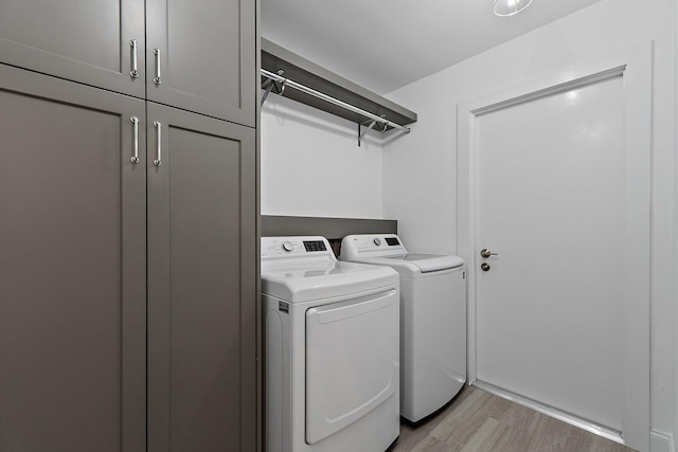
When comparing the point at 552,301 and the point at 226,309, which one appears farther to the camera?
the point at 552,301

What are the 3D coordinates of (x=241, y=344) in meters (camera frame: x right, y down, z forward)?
(-0.40, 0.48, 1.25)

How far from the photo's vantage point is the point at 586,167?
5.87 feet

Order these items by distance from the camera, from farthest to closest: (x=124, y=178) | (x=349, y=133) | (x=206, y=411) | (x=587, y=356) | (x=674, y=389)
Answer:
(x=349, y=133) > (x=587, y=356) > (x=674, y=389) > (x=206, y=411) > (x=124, y=178)

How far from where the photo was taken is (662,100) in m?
1.51

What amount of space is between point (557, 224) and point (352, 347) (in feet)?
4.96

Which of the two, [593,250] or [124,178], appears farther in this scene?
[593,250]

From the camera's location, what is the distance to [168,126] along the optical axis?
1064mm

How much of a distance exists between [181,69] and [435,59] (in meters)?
1.88

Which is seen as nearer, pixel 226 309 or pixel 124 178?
pixel 124 178

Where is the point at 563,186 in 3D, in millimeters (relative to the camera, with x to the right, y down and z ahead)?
(1376, -241, 1877)

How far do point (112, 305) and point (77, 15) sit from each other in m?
0.86

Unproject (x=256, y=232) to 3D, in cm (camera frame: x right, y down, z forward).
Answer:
(-35, 3, 131)

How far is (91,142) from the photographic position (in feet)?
3.01

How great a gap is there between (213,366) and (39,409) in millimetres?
477

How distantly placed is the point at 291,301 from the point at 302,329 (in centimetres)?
12

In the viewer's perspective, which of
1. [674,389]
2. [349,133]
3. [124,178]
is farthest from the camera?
[349,133]

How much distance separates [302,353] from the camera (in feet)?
3.97

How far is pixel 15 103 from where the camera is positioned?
0.81 meters

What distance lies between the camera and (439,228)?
7.97 ft

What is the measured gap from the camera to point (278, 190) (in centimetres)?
210

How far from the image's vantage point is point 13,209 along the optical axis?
2.66ft

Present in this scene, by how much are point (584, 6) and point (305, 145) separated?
1.85 metres
